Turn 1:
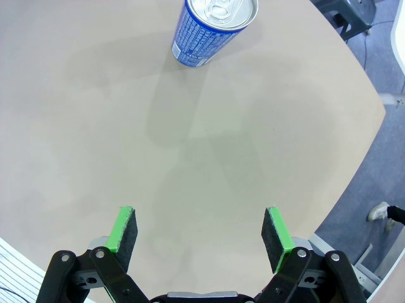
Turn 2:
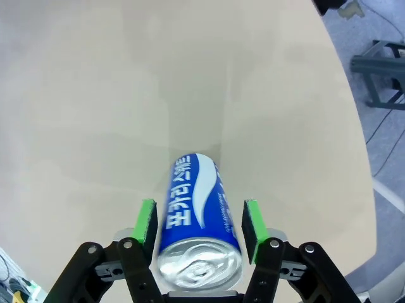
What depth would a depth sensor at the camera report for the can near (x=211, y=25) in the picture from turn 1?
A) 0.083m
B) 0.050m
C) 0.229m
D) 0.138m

D

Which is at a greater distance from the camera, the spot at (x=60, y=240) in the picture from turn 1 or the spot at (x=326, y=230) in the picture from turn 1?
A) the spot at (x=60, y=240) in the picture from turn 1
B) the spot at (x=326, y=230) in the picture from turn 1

B

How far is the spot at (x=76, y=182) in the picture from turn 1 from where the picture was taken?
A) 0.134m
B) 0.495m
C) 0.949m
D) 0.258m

D

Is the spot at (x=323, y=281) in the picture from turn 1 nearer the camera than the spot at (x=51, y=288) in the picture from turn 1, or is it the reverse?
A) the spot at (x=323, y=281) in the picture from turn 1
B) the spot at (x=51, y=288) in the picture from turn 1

B

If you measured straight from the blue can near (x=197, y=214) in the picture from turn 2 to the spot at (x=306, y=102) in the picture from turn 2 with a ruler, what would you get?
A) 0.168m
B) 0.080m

A

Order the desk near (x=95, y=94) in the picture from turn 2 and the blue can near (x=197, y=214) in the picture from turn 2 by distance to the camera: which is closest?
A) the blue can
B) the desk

A

